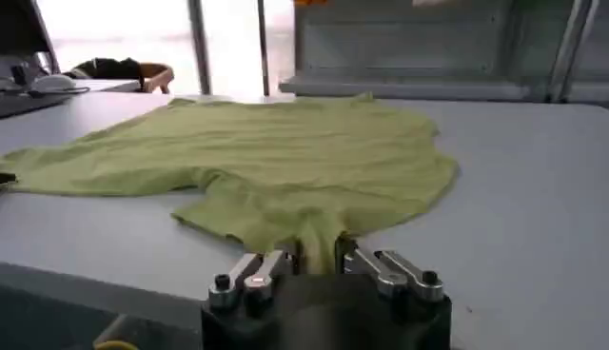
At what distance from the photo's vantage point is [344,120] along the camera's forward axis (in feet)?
1.740

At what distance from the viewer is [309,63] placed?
61.74 inches

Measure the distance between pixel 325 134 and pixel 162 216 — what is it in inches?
10.28

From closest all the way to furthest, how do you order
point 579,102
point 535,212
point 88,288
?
point 88,288 → point 535,212 → point 579,102

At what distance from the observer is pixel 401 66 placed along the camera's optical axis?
1483 mm

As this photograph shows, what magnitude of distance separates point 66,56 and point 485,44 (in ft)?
8.734

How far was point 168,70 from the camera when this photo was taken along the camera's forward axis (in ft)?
5.635

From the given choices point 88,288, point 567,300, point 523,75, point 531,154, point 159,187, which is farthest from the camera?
point 523,75

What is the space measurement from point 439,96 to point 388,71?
33.6 cm

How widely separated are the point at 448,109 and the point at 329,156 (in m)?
0.332

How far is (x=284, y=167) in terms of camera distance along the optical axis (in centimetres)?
35.9

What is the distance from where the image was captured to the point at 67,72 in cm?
170.5

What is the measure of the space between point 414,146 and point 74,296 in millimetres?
378

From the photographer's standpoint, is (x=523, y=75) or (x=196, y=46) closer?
(x=523, y=75)

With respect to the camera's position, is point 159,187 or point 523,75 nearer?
point 159,187

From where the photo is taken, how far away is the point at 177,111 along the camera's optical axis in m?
0.620

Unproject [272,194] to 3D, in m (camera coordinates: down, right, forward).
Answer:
(0.012, -0.032, 0.287)

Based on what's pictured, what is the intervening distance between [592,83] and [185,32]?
2.040 m

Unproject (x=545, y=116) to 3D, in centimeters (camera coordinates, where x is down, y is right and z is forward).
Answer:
(-11.1, 40.9, 53.7)

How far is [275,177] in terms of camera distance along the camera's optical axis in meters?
0.338

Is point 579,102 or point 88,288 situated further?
point 579,102

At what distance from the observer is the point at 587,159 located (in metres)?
0.368

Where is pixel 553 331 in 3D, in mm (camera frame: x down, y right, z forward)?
(80, 130, 165)
